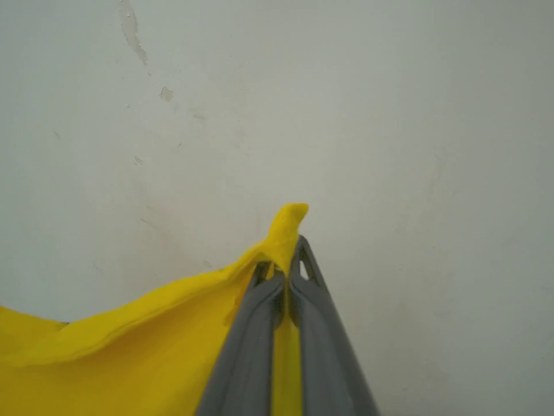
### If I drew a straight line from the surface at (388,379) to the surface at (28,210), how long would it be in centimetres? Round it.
64 cm

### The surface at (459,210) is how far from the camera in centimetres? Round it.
33 cm

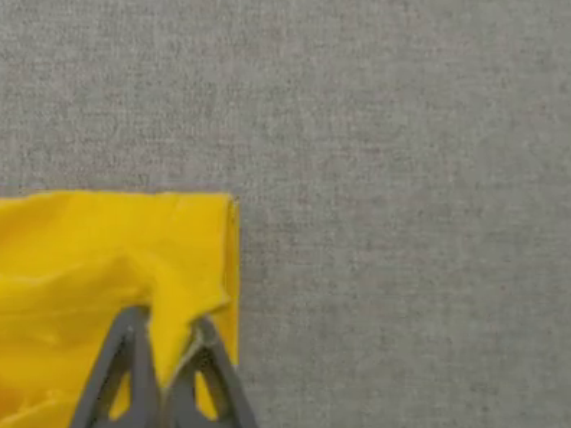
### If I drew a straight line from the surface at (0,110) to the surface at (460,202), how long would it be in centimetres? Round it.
11 cm

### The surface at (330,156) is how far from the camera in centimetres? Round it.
18 cm

